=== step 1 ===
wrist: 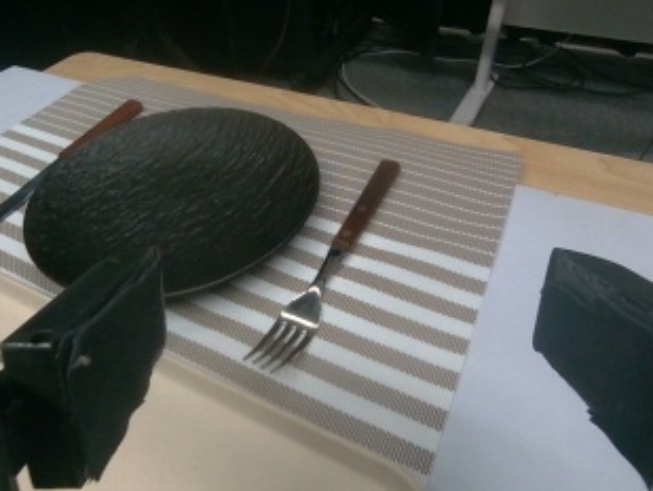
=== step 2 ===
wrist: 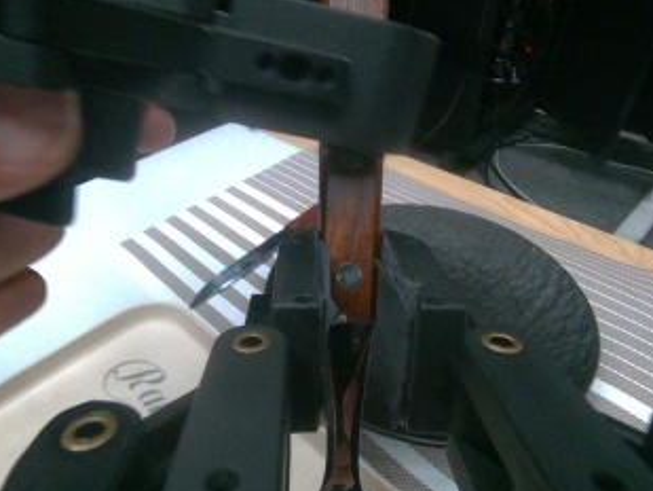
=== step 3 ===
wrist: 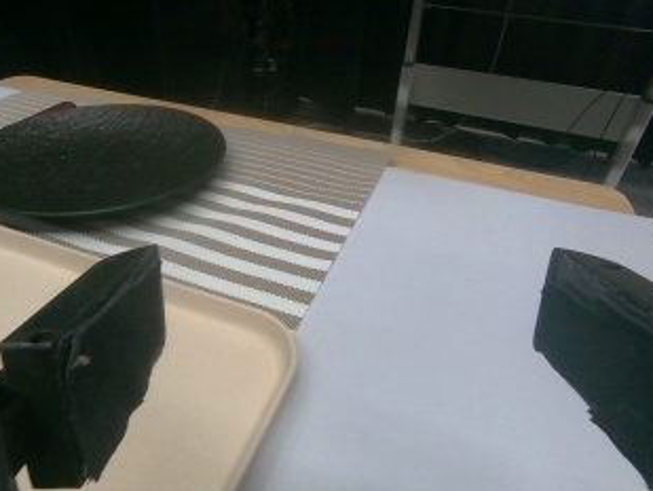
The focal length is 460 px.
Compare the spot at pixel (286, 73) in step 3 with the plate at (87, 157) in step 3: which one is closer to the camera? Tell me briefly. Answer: Looks like the plate at (87, 157) in step 3.
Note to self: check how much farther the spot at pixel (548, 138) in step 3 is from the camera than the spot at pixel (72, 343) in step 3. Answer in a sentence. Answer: My estimate is 78.8 inches.
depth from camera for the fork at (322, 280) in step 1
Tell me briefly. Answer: Approximately 11.3 inches.
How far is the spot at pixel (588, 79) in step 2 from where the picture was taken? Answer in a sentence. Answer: I'd say 61.6 inches.
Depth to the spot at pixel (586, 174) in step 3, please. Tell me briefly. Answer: Estimated at 74.2 inches.
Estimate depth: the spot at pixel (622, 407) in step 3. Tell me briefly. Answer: Somewhere near 3.0 inches.
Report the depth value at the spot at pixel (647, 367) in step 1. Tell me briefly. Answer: 2.8 inches.
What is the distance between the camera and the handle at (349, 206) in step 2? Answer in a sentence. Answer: The depth is 3.5 inches.
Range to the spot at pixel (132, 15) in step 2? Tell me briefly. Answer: Depth: 2.6 inches.
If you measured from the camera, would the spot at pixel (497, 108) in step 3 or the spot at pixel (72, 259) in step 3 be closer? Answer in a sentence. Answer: That's the spot at pixel (72, 259) in step 3.
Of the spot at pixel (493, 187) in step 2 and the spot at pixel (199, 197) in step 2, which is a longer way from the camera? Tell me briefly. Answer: Probably the spot at pixel (493, 187) in step 2.
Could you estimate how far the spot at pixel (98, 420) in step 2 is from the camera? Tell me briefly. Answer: Looks like 2.2 inches.
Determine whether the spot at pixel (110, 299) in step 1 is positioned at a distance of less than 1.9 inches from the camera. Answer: No
